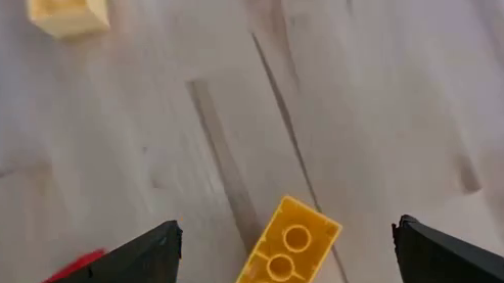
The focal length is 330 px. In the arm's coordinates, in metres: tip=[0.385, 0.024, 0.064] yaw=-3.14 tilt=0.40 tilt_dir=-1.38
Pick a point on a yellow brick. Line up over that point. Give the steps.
Yellow brick: pixel (300, 235)
Spot straight below the gripper: (293, 223)
Offset right in the picture ~ 0.003 m
Offset up in the picture ~ -0.006 m
Picture right, in the arm's axes = (cos(yaw), sin(yaw)) = (cos(-3.14), sin(-3.14)) = (-1.000, -0.002)
Picture up, in the arm's axes = (-sin(yaw), cos(yaw)) = (0.002, -1.000)
Move = offset right * picture right + offset up * picture up = 0.003 * (-1.000, -0.002) + (-0.006) * (0.002, -1.000) = (-0.003, 0.006) m
Goal = tip + move = (0.385, 0.024) + (-0.003, 0.006) = (0.382, 0.030) m
Length of the move = sqrt((-0.003)**2 + 0.006**2) = 0.007 m
Already lined up (within 0.02 m)? 0.007 < 0.02, so yes
